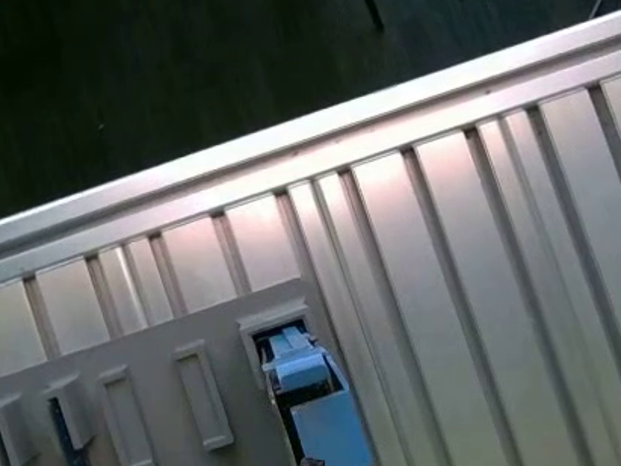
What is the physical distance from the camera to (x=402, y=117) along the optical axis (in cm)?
36.6

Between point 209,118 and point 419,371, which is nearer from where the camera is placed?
point 419,371

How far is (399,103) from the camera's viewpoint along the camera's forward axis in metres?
0.36

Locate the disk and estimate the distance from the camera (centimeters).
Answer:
(319, 431), 19.4 centimeters

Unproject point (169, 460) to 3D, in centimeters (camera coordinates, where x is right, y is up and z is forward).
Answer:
(-8.0, -13.0, 33.1)

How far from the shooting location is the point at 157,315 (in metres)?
0.34

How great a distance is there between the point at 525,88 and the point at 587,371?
0.562ft

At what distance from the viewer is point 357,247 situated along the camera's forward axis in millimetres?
358

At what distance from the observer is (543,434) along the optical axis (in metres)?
0.36

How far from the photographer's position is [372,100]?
1.195 feet

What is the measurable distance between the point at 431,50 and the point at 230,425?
1.05 m

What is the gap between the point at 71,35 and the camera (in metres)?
1.17

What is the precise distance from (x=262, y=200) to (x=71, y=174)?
36.02 inches

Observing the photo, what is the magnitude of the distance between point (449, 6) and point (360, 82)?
0.24 meters

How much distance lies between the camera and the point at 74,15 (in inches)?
46.15

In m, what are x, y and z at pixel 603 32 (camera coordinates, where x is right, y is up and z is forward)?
(0.175, 0.120, 0.377)

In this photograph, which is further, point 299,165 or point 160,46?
point 160,46

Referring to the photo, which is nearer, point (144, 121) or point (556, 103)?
point (556, 103)
